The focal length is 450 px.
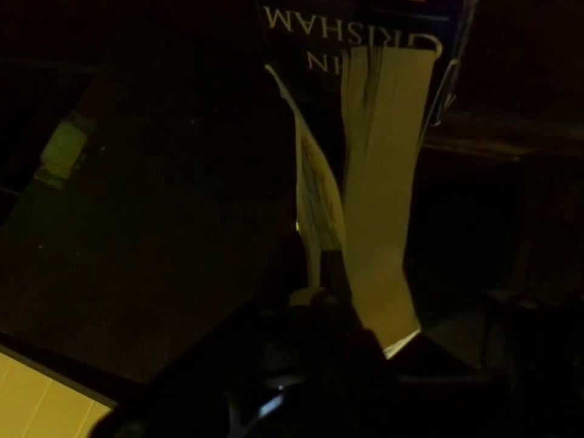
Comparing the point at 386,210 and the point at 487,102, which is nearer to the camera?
the point at 386,210

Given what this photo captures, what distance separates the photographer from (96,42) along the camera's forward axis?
39.6 centimetres

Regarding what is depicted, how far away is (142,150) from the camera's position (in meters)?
0.301

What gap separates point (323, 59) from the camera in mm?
257

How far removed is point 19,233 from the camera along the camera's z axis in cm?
27.7

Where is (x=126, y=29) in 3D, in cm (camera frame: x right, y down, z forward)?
(-12.6, -14.4, 34.0)

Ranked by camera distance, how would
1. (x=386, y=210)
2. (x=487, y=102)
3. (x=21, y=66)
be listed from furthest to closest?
(x=21, y=66)
(x=487, y=102)
(x=386, y=210)

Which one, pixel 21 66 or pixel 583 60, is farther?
pixel 21 66

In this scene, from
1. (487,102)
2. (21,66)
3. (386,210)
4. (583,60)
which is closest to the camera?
(386,210)

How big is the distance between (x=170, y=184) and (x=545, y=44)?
23.5cm

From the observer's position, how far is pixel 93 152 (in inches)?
11.70

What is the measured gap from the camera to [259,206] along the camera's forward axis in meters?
0.293

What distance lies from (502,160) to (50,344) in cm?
30.8

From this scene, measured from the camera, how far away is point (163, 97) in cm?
31.9

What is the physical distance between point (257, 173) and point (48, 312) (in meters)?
0.154

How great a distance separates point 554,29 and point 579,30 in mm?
12

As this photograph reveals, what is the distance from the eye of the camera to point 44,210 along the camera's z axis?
0.282m

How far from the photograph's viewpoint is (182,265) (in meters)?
0.277

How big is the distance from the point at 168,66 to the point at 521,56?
0.770 feet

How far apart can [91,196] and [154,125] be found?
64 millimetres

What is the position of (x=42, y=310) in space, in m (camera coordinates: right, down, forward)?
(-0.149, 0.055, 0.267)

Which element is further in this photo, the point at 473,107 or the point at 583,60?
the point at 473,107

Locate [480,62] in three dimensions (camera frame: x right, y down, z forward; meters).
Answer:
(0.112, -0.093, 0.267)
